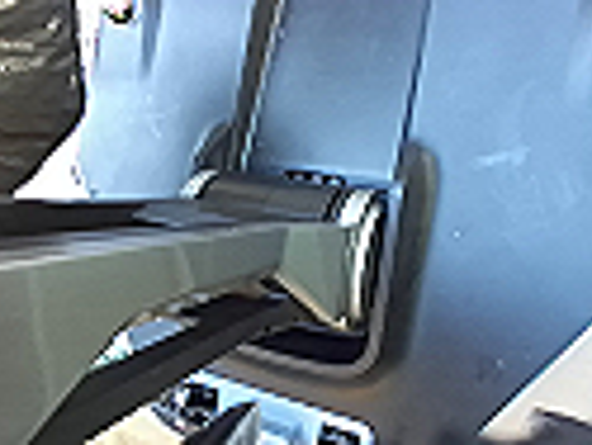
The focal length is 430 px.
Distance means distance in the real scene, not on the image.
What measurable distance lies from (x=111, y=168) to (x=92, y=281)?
440 millimetres

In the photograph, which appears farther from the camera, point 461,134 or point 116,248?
point 461,134

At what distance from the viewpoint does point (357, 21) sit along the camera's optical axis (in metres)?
0.452

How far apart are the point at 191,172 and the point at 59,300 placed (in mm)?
372

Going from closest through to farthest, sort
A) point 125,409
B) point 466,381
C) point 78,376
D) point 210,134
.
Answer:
1. point 78,376
2. point 125,409
3. point 466,381
4. point 210,134

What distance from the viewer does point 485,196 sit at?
360mm

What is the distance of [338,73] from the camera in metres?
0.454

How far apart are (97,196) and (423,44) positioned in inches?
16.34

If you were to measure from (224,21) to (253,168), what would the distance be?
166 mm

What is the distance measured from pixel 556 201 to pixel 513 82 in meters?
0.111

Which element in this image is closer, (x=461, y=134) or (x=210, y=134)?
(x=461, y=134)

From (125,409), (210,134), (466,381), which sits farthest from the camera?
(210,134)

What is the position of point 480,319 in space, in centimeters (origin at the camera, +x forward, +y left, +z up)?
(35.3, -15.8, -8.3)

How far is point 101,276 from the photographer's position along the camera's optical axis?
14.1cm

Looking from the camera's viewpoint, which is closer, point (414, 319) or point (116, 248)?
point (116, 248)

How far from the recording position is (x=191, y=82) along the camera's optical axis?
0.493 m

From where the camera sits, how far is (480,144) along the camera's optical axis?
1.203 feet

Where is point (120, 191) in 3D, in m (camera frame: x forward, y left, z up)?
(0.530, 0.206, 0.037)

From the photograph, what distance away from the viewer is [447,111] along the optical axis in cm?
38.3

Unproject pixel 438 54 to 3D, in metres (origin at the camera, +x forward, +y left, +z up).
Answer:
(0.395, -0.135, 0.160)

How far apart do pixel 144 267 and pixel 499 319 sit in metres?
0.303

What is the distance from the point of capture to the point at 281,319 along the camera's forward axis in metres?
0.284

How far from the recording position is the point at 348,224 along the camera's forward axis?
0.318 m
